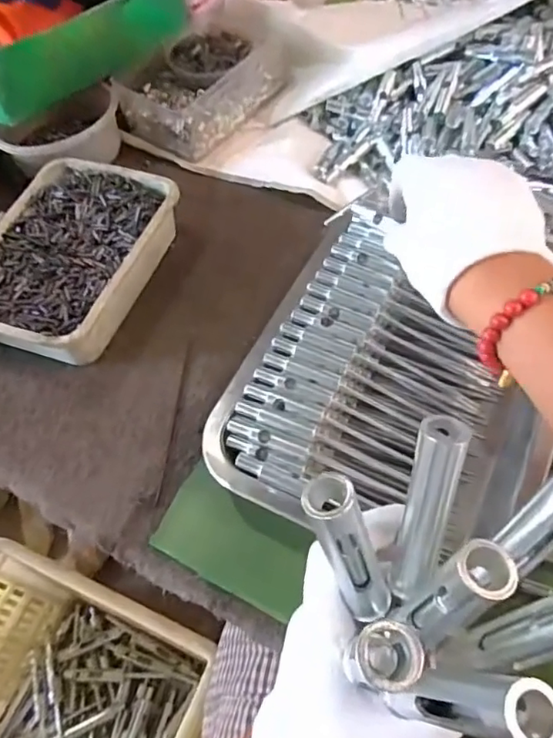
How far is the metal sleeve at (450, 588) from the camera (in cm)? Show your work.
Opposite edges: (418, 636), (510, 557)
Physical size ≈ 4.3 cm
Apparent size = sqrt((510 - 418)^2 + (636 - 557)^2) = 121 px
Focal length ≈ 560 px
Depth = focal length * physical size / apparent size = 560 * 4.3 / 121 = 19.9 cm
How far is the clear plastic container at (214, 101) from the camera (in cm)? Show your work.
Opposite edges: (118, 97), (289, 73)
Physical size ≈ 17.1 cm
Apparent size = sqrt((289 - 118)^2 + (97 - 73)^2) = 173 px
Depth = focal length * physical size / apparent size = 560 * 17.1 / 173 = 55.4 cm
